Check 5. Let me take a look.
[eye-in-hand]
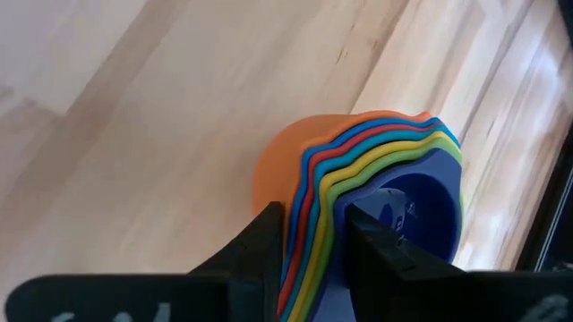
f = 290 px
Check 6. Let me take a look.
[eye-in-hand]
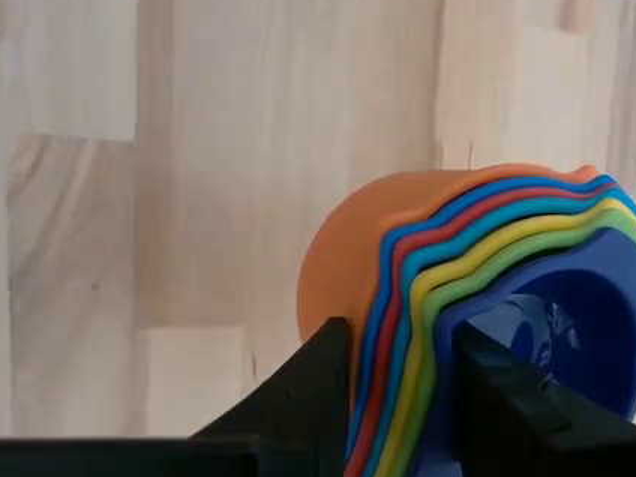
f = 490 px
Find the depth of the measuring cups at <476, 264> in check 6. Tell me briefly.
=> 9.3 cm from the camera.
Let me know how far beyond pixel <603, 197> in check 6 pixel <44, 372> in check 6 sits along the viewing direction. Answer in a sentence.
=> It's 9.8 cm deeper.
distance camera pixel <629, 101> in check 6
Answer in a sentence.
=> The depth is 27.4 cm.
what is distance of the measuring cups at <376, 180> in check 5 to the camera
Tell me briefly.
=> About 9.6 cm from the camera.
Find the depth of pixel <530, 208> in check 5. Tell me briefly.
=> Approximately 40.9 cm.
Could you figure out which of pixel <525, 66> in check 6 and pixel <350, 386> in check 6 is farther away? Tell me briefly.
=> Looks like pixel <525, 66> in check 6.
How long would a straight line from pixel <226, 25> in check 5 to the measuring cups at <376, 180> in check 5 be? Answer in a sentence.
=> I'd say 11.7 cm.
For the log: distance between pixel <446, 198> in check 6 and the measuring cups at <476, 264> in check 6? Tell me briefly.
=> Approximately 1.6 cm.
